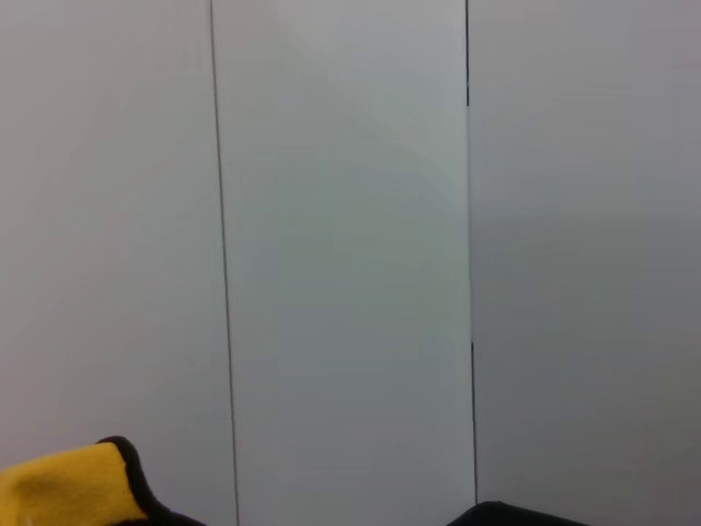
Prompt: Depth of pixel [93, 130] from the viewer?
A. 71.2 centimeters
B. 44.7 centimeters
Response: B

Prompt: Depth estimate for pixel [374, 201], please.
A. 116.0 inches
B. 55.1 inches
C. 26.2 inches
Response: C

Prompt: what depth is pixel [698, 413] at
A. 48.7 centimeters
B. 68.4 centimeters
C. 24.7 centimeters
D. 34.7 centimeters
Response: B

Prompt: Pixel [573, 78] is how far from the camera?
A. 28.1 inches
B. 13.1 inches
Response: A

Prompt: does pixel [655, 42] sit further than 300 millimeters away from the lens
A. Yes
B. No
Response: A

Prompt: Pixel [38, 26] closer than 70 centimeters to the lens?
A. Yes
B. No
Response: A

